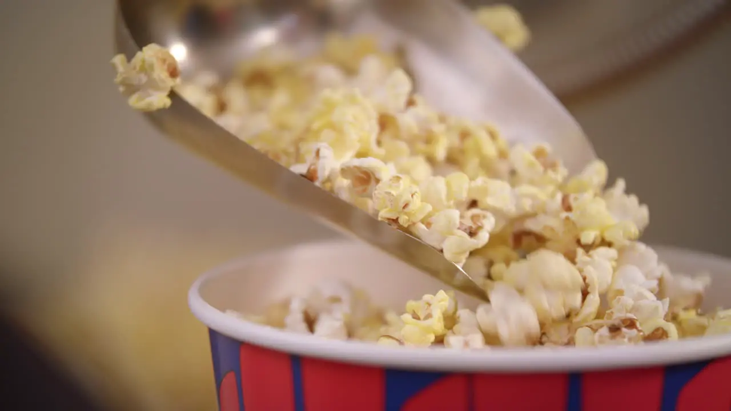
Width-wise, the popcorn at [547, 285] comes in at 2.6 cm.
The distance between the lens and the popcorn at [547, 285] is 27.1 cm.
